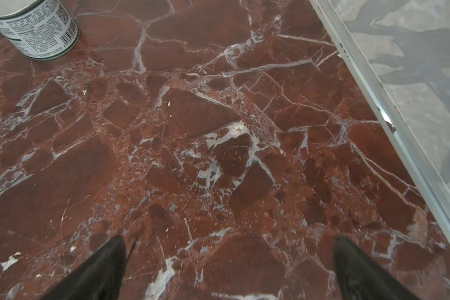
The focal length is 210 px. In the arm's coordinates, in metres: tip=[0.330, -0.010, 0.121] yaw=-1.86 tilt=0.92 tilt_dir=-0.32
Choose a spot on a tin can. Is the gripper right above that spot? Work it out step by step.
Tin can: at (23, 11)
Spot straight below the gripper: (225, 238)
Error right in the picture ≈ -0.213 m
Error up in the picture ≈ 0.195 m
Picture right, in the arm's axes = (cos(yaw), sin(yaw)) = (cos(-1.86), sin(-1.86)) = (-0.285, -0.958)
Picture up, in the arm's axes = (-sin(yaw), cos(yaw)) = (0.958, -0.285)
Move = error right × picture right + error up × picture up = -0.213 × (-0.285, -0.958) + 0.195 × (0.958, -0.285) = (0.248, 0.148) m
New position = tip + move = (0.330, -0.010) + (0.248, 0.148) = (0.578, 0.138) m
Distance to move = √(0.248² + 0.148²) = 0.289 m
Lined up (within 0.02 m)? 0.289 ≥ 0.02, so no
